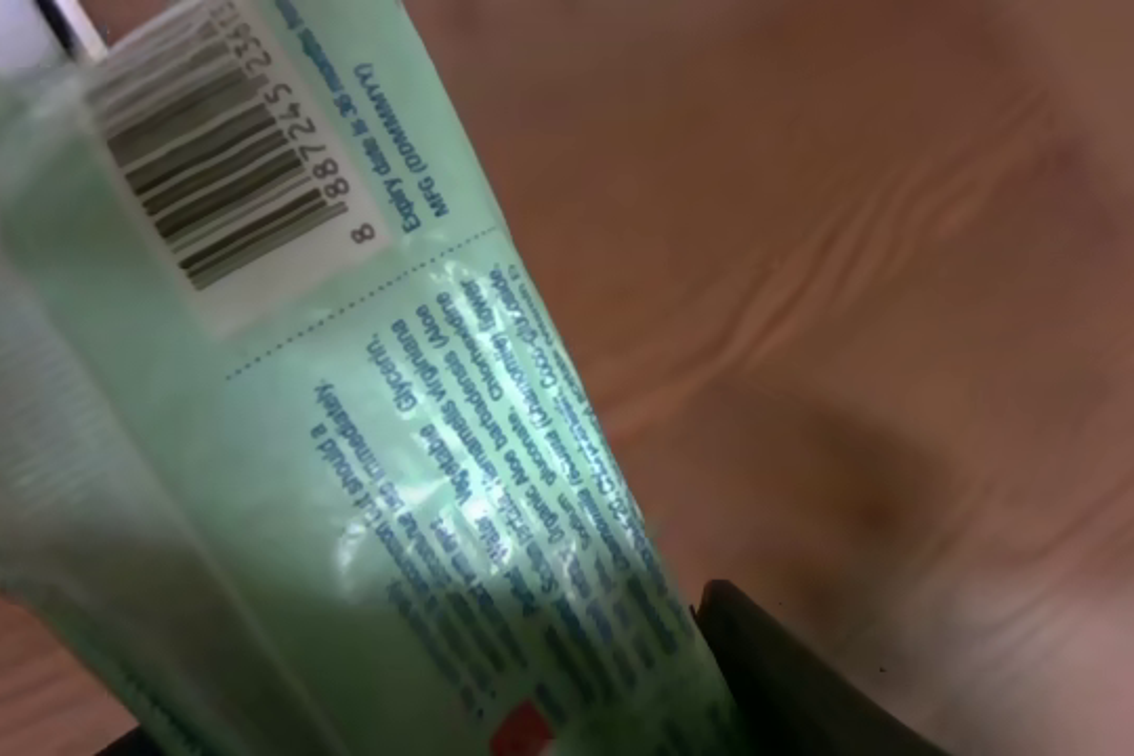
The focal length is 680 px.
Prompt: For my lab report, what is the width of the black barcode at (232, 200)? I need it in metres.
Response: 0.014 m

